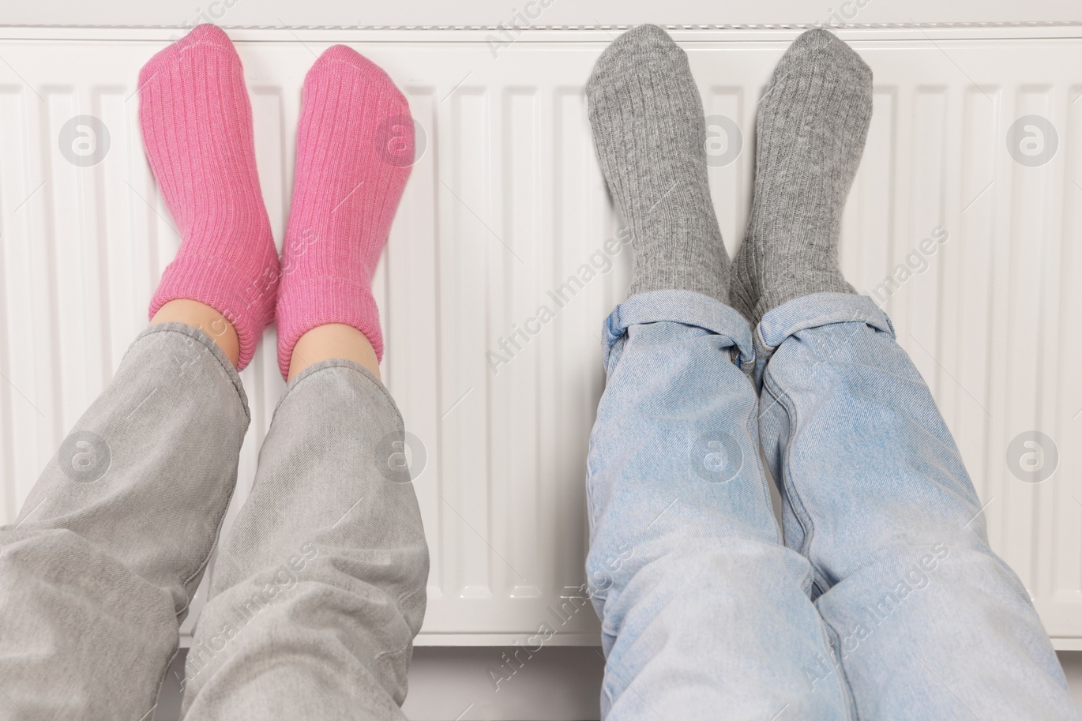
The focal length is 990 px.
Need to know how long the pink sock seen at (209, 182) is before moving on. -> approximately 9.8 in
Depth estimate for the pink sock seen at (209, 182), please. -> approximately 29.2 in
